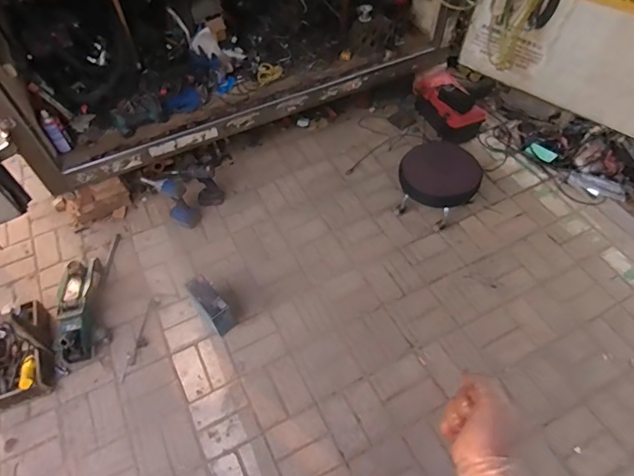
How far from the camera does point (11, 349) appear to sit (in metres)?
1.398

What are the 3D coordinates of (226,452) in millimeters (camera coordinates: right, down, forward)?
(-289, 675, 1299)

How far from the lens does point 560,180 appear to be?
6.265 feet

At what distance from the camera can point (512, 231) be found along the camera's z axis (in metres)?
1.767

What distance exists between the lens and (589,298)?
1.613 m

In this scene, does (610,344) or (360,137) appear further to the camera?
(360,137)

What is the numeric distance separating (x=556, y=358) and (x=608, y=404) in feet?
0.622

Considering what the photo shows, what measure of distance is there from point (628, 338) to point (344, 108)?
155.5 cm

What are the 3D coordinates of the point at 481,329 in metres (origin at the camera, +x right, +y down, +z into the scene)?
(0.590, 0.333, 1.544)

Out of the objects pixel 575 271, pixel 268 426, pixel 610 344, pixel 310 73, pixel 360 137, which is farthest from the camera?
pixel 360 137

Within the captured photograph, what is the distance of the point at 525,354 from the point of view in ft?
4.862

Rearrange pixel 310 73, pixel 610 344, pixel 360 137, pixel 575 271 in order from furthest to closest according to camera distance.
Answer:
pixel 360 137 > pixel 310 73 > pixel 575 271 > pixel 610 344

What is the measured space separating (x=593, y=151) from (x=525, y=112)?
344 millimetres

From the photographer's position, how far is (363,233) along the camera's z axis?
5.835ft

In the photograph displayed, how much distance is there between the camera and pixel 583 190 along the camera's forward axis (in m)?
1.884

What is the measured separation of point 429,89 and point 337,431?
61.52 inches

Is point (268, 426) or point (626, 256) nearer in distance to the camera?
point (268, 426)

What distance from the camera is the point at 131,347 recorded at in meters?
1.484

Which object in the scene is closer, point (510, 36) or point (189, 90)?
point (510, 36)

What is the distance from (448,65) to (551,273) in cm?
112.4

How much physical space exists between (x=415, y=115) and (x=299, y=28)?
2.267 feet

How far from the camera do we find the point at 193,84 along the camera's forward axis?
183.4 cm

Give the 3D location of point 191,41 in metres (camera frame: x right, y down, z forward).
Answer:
(-0.549, -0.851, 1.809)
